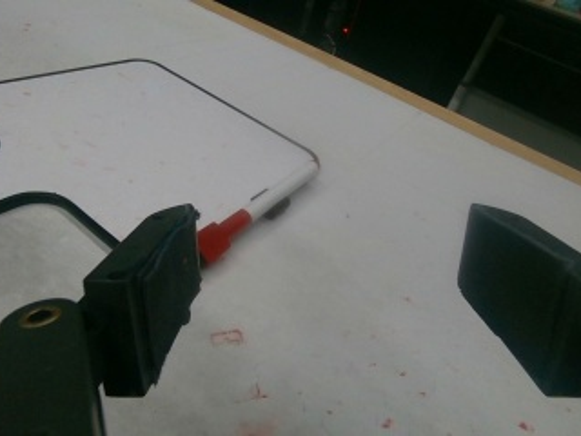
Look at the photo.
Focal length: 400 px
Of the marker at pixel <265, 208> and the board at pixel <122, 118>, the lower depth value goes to the marker.
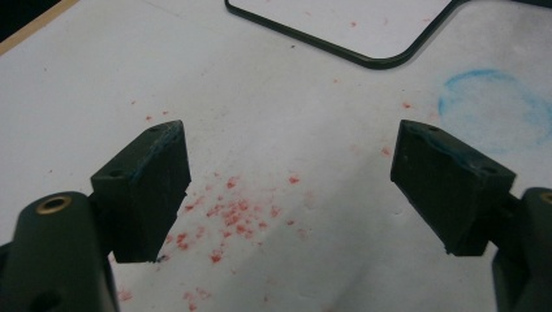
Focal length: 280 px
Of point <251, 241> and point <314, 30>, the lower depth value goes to point <251, 241>.
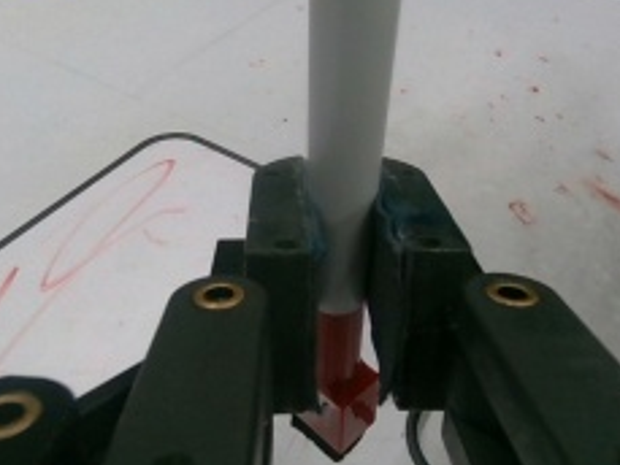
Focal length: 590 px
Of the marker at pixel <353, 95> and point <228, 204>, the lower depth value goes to the marker at pixel <353, 95>.
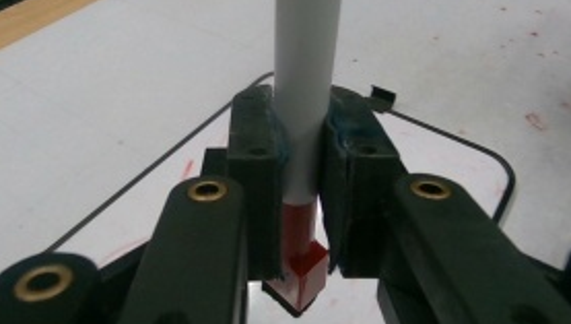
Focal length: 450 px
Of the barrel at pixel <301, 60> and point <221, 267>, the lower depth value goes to point <221, 267>.
